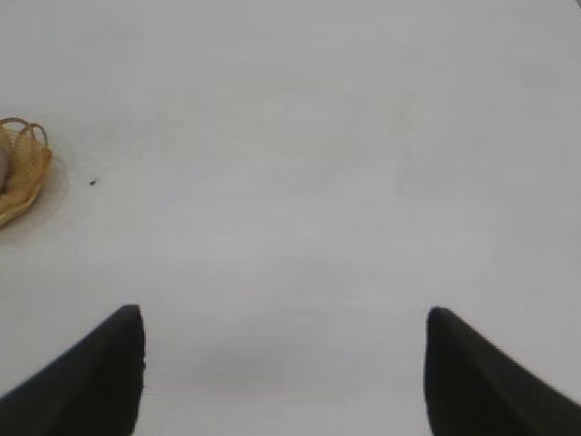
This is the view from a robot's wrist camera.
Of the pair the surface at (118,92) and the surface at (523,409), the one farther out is the surface at (118,92).
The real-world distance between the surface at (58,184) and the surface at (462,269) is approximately 12.5 inches.
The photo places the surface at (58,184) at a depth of 17.5 inches.
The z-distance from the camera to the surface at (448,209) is 16.2 inches.
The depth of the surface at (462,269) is 14.9 inches.
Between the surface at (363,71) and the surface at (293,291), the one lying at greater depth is the surface at (363,71).
